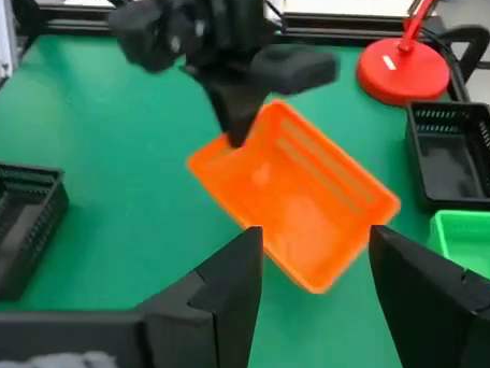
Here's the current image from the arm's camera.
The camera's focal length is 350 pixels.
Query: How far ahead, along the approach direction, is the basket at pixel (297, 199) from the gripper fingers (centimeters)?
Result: 23.4
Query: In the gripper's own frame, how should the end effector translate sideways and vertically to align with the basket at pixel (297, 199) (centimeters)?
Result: right: 0.4 / down: 8.9
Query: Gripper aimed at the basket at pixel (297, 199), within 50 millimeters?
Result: No.
